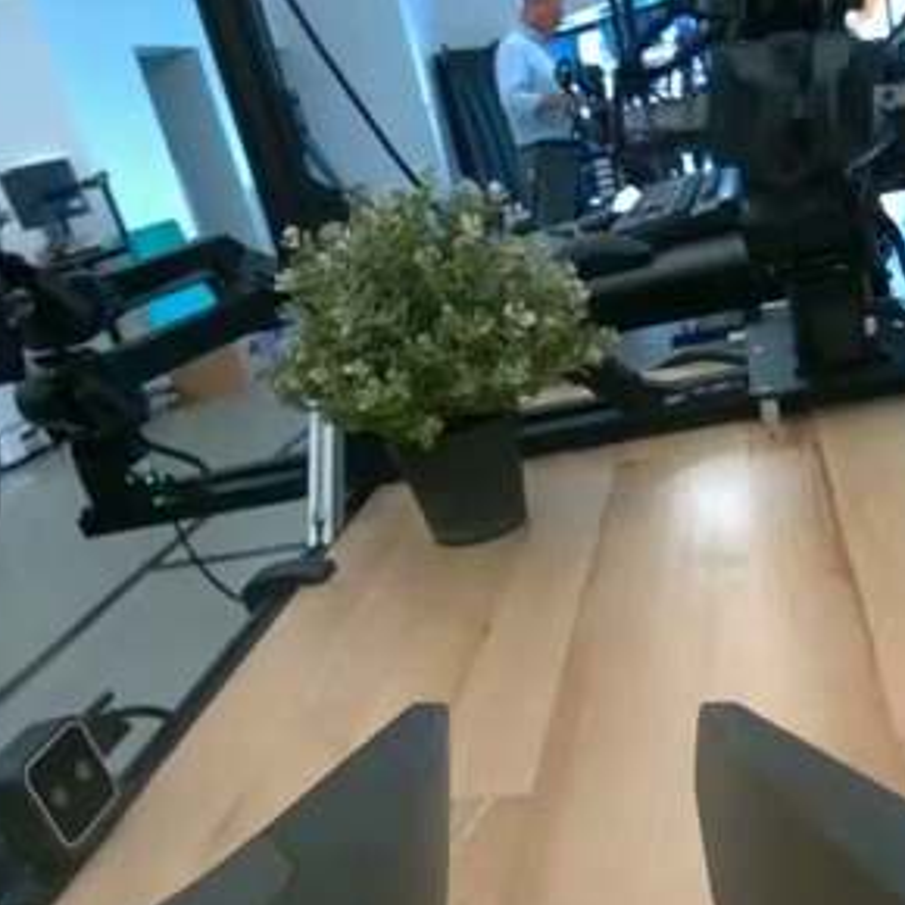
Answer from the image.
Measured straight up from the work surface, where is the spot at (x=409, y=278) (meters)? Its height is 0.172 m.
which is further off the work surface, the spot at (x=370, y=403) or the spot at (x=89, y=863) It's the spot at (x=370, y=403).
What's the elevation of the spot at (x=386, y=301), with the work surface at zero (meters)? Its height is 0.164 m.
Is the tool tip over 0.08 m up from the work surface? Yes
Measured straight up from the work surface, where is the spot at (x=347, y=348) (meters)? Its height is 0.146 m.
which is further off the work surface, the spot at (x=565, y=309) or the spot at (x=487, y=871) The spot at (x=565, y=309) is higher.
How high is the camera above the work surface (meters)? It's 0.240 m up.
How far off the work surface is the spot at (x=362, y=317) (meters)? It's 0.160 m up.
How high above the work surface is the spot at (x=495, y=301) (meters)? Its height is 0.148 m.
